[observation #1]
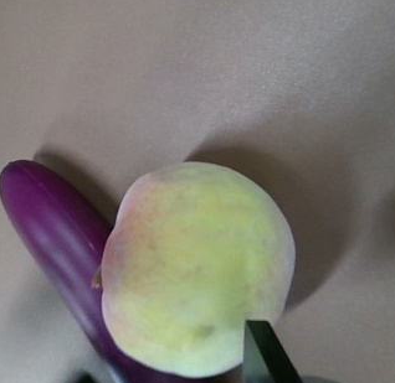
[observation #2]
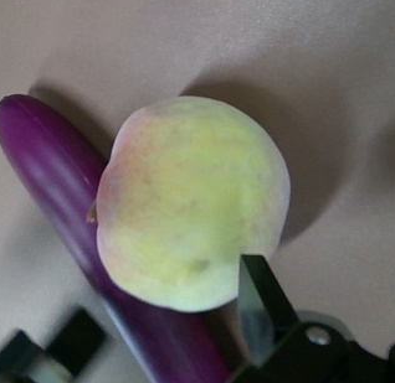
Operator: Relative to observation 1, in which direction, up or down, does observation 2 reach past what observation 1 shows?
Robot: down
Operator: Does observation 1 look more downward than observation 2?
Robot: no
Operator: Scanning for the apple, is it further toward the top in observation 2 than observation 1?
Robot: yes
